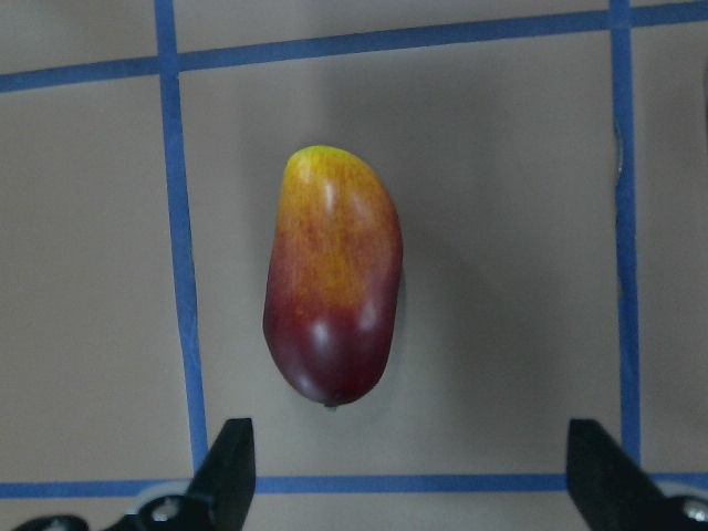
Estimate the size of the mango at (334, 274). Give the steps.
True size ≈ 12.5 cm
Edge pixels: (317, 401), (351, 154)
Apparent size = √((351 - 317)² + (401 - 154)²) = 249 px
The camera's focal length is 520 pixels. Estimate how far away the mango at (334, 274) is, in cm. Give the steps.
Depth = focal length · true size / apparent size = 520 · 12.5 / 249 = 26.1 cm
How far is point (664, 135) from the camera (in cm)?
26.4
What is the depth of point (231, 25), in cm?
27.4
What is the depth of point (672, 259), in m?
0.27
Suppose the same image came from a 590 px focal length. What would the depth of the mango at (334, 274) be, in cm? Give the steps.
Depth = focal length · true size / apparent size = 590 · 12.5 / 249 = 29.6 cm
